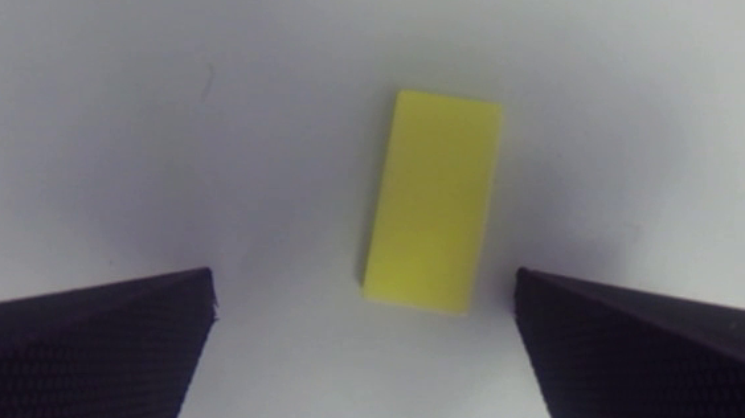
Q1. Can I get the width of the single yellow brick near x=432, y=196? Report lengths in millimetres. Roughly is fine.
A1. Approx. 22 mm

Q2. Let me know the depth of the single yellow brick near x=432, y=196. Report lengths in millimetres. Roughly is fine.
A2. Approx. 116 mm

